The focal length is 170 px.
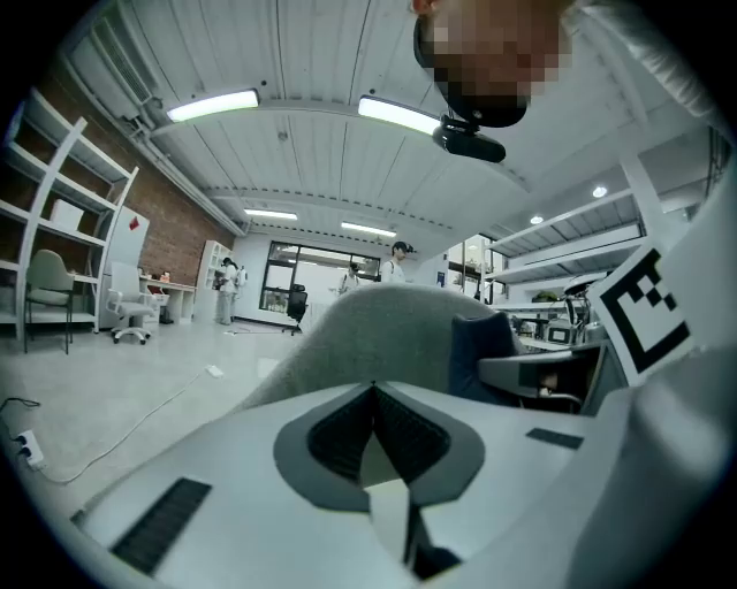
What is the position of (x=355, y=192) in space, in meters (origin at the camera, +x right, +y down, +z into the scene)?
(-0.263, -1.913, 2.953)

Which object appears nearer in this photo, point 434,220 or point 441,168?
point 441,168

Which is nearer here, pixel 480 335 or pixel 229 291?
pixel 480 335

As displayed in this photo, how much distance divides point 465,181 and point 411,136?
3.887 feet

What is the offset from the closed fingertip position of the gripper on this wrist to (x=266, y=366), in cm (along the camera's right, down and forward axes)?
(-119.6, 77.7, 164.0)

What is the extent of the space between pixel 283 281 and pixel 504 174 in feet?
17.909

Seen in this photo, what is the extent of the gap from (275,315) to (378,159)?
463.0 centimetres

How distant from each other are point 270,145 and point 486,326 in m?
3.194

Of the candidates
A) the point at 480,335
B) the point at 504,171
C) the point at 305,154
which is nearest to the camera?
the point at 480,335

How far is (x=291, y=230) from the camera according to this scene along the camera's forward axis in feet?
15.680

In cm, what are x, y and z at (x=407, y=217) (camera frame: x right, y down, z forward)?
(81.8, -167.3, 353.0)

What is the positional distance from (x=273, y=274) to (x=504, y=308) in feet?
17.649

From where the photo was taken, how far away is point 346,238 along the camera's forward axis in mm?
5179

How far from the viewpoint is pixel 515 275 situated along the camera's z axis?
1791mm

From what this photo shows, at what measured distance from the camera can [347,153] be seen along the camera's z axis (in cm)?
205.9

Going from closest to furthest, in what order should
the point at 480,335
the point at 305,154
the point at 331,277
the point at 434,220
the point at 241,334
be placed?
the point at 480,335 < the point at 305,154 < the point at 241,334 < the point at 434,220 < the point at 331,277

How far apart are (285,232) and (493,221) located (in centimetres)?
539.2

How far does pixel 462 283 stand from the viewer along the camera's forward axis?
605.9cm

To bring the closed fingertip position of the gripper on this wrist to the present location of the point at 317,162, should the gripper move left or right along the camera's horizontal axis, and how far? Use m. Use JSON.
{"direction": "left", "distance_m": 0.817}

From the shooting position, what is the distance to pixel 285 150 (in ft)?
6.454

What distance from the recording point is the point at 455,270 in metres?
6.027

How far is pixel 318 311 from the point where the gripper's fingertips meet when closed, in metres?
2.294

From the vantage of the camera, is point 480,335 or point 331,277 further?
point 331,277

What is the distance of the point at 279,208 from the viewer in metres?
3.675

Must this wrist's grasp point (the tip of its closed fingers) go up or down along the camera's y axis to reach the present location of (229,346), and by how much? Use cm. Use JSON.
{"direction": "down", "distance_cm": 69.6}

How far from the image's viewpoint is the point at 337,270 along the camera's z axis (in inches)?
205.05

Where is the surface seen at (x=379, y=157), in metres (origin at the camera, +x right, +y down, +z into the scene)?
(0.143, -1.955, 2.067)
